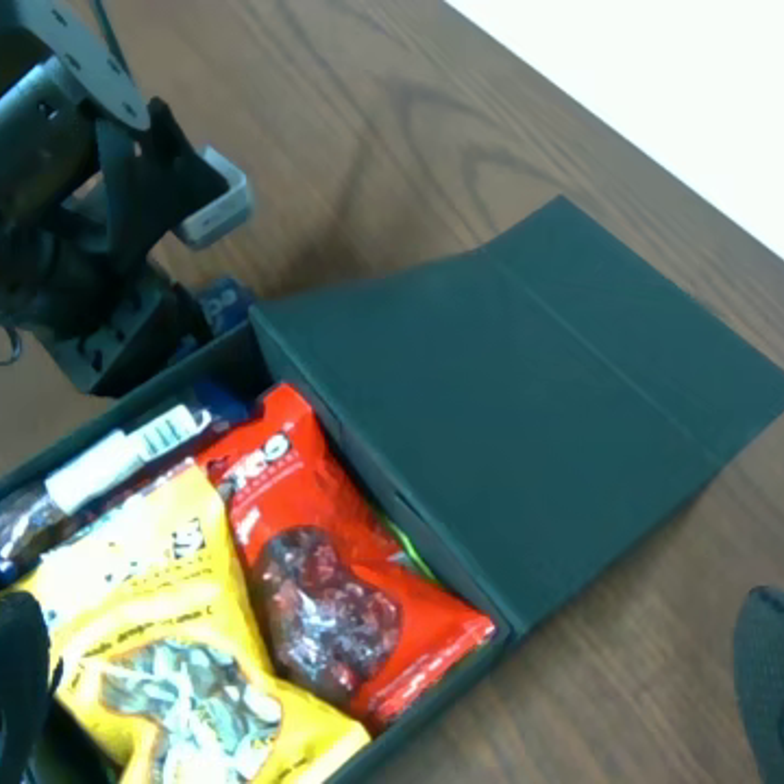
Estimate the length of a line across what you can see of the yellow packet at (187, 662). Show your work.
True span ≈ 8.1 cm
Edges: (84, 726), (253, 622)
Apparent span = √((253 − 84)² + (726 − 622)²) = 198 px
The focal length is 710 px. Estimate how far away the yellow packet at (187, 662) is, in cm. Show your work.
Depth = focal length × true span ÷ apparent span = 710 × 8.1 ÷ 198 = 29.0 cm
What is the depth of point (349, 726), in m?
0.279
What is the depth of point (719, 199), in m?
0.489
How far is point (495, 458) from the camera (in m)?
0.343
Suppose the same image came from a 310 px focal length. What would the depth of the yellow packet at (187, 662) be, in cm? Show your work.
Depth = focal length × true span ÷ apparent span = 310 × 8.1 ÷ 198 = 12.7 cm
